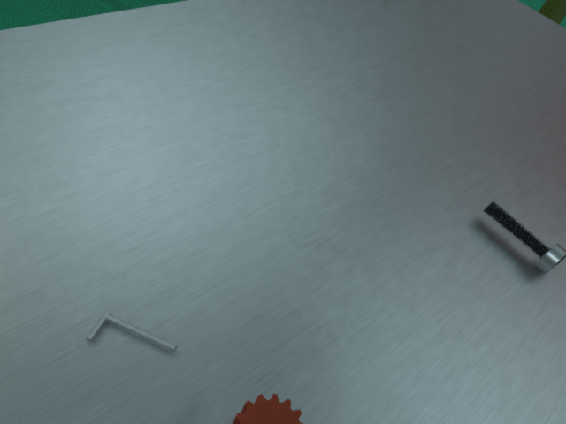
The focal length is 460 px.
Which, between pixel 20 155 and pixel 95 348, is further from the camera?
pixel 20 155

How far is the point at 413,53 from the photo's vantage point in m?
0.535

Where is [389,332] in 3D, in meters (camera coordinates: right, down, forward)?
(0.066, 0.075, 0.288)

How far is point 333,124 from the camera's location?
41.5 cm

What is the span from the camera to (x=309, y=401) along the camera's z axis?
25.0cm

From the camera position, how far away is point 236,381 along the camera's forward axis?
0.249 metres

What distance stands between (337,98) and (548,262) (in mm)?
228

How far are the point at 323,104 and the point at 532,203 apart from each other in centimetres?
20.4

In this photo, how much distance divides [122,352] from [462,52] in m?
0.515

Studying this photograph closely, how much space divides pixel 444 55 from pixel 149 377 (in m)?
0.486

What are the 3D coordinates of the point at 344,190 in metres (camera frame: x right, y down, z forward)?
(0.048, -0.017, 0.362)

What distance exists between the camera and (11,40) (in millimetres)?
395

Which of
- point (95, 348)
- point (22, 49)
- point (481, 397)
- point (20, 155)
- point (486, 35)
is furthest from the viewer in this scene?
point (486, 35)

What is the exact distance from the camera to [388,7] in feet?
1.976

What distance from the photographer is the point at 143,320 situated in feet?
0.852

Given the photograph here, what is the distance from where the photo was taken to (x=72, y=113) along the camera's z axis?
0.353 m

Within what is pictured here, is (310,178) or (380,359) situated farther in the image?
(310,178)
